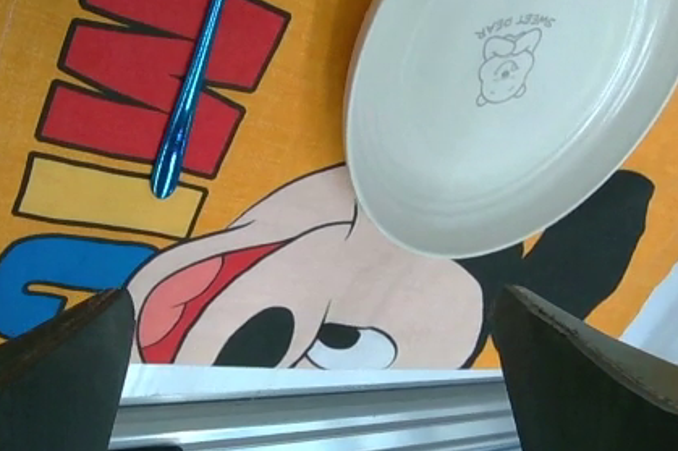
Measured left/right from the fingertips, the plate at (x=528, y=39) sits 10.1 centimetres to the right.
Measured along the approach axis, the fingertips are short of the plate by 17.4 centimetres.
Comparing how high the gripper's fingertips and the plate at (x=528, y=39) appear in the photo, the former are lower.
